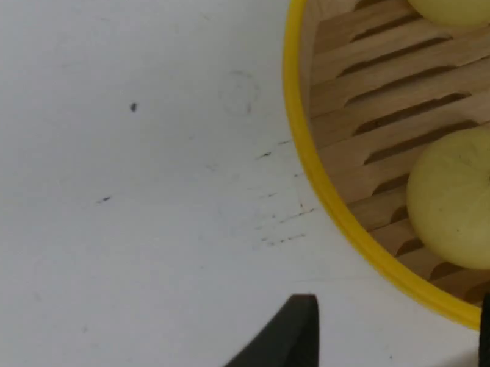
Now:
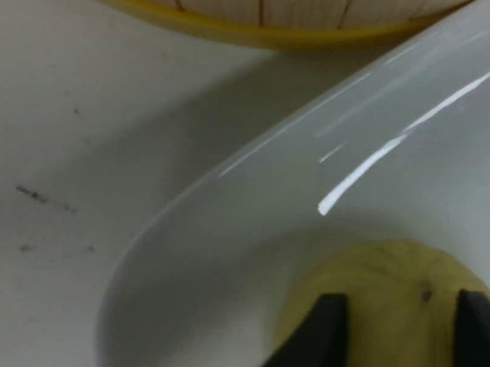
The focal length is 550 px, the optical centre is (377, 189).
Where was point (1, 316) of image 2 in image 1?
out of view
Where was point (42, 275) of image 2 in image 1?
out of view
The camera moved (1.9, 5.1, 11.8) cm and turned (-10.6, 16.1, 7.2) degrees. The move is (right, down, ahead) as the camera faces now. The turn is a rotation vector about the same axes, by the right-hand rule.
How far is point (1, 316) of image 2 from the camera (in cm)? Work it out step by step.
In image 1: out of view, so can't triangulate
Depth by eye: about 13.7 cm
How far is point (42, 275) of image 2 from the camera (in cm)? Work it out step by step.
In image 1: out of view, so can't triangulate
Depth by eye: about 13.9 cm
